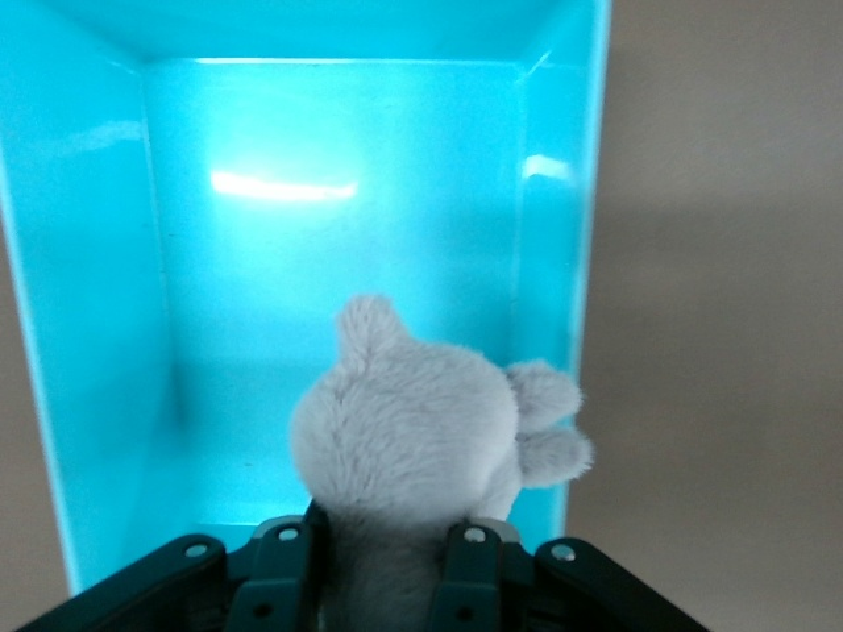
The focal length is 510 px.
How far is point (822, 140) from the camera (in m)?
0.30
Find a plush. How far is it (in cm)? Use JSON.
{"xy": [416, 437], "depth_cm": 12.8}
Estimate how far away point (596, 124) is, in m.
0.20
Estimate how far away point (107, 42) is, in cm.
25.8
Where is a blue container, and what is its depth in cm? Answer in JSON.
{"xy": [224, 167], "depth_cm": 29.8}
